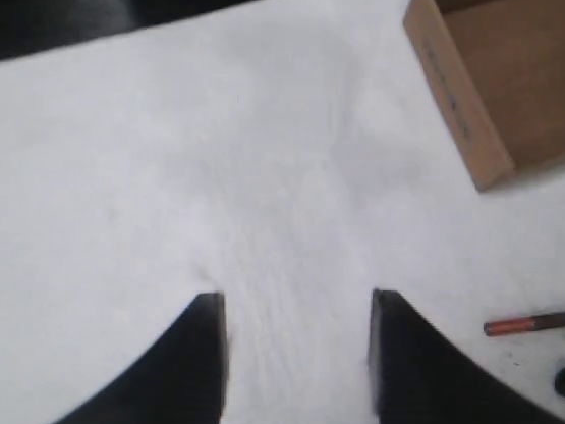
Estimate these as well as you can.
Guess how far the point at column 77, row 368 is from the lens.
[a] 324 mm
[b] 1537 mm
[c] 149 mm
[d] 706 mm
[a]
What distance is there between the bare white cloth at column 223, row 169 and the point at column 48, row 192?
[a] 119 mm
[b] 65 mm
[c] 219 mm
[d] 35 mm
[a]
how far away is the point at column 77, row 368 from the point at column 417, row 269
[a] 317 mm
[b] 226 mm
[b]
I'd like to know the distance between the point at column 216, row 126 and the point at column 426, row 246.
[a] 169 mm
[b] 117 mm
[a]
